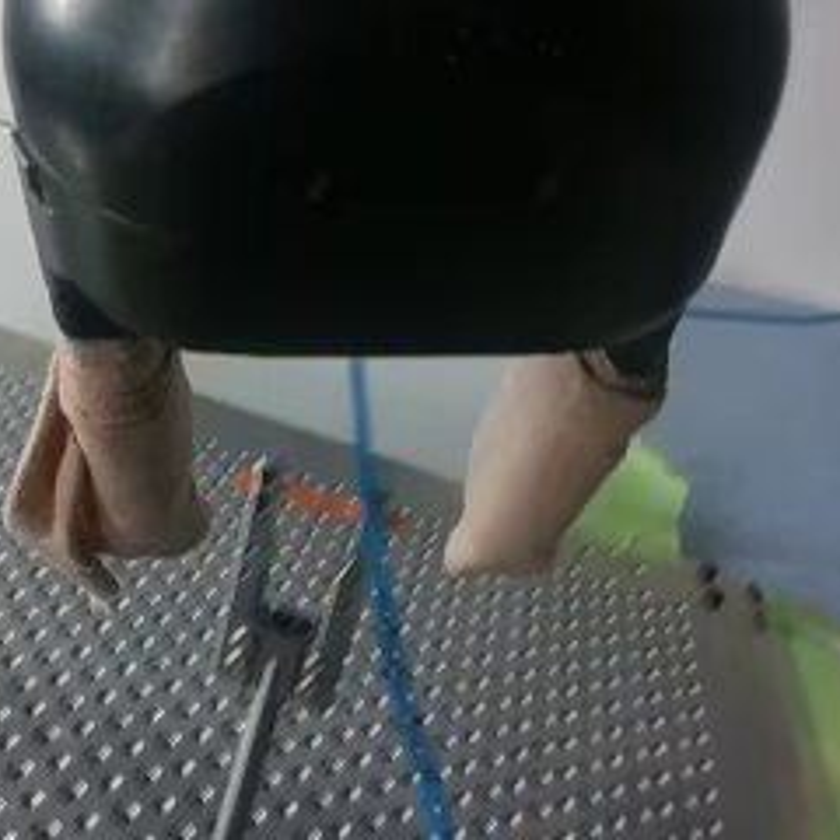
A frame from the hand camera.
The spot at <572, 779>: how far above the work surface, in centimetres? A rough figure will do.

It's 0cm up.

